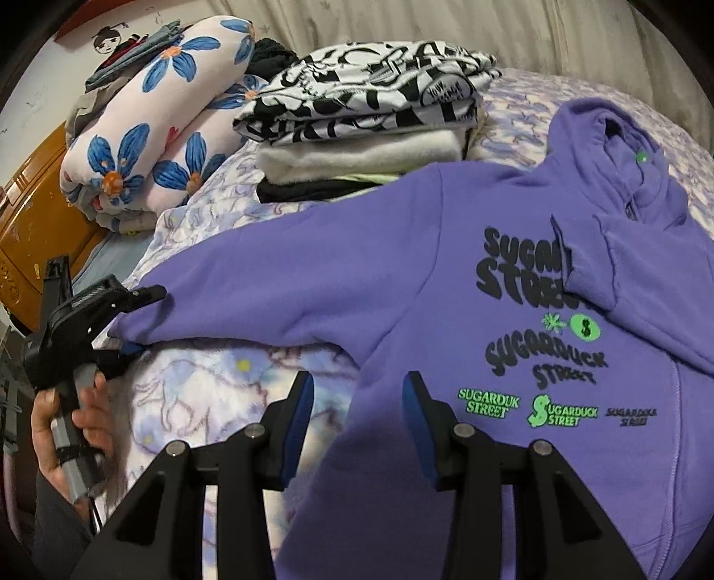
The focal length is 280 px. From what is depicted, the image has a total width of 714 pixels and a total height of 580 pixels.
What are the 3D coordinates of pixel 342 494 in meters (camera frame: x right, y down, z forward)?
(-0.009, 0.100, 0.123)

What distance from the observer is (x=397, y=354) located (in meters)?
0.152

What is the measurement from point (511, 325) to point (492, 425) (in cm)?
6.5

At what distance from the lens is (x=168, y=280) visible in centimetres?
27.2

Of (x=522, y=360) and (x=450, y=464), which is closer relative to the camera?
(x=450, y=464)

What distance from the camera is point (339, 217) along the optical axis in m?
0.254

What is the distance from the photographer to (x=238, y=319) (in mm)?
194

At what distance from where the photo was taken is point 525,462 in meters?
0.061

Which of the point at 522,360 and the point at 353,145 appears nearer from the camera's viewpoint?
the point at 522,360

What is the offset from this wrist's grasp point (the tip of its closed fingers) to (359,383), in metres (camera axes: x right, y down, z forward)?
(-0.001, 0.007, 0.025)

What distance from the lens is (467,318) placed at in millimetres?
162

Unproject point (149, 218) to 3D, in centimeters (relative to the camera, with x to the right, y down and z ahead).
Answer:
(-48.3, -20.7, 47.2)

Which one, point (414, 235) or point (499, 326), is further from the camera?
point (414, 235)

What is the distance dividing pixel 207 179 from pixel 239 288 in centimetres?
48.4

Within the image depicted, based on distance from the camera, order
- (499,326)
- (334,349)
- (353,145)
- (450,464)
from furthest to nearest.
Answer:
(353,145), (334,349), (499,326), (450,464)

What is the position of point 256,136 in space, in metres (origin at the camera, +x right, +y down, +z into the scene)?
(-0.129, -0.217, 0.281)

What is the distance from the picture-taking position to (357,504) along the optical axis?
11.8 centimetres

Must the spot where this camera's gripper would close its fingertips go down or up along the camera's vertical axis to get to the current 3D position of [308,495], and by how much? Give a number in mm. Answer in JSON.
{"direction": "down", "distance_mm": 69}

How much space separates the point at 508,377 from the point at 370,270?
0.120 meters

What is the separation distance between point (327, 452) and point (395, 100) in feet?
0.962

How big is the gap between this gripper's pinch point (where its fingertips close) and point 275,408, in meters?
0.049

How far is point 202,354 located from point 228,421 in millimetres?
74

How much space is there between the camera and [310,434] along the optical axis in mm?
159

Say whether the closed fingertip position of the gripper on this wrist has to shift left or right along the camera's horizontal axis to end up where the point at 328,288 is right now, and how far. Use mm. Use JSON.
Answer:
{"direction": "left", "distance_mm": 22}

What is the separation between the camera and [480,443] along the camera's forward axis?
0.068 m

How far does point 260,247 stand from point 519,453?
0.855 ft

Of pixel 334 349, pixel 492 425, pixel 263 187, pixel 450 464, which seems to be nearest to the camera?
pixel 450 464
